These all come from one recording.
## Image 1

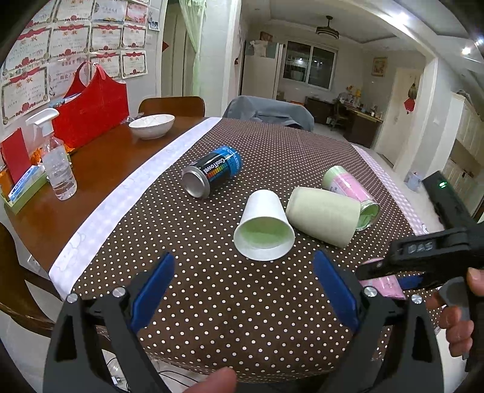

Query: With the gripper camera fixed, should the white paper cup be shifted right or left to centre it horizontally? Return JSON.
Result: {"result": "left"}
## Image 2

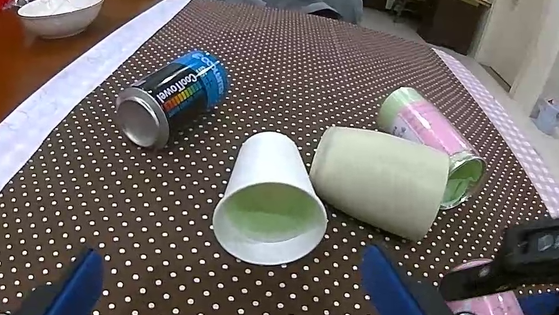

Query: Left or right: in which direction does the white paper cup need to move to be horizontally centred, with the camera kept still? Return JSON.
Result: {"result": "left"}
